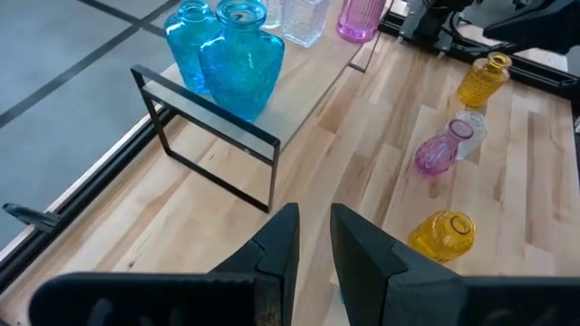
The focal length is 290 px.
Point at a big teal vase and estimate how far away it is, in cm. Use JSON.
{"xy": [242, 54], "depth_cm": 27.5}
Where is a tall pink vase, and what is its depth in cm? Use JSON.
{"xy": [359, 18], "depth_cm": 43.8}
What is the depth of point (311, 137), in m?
0.539
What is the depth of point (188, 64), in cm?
32.6
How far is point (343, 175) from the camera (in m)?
0.502
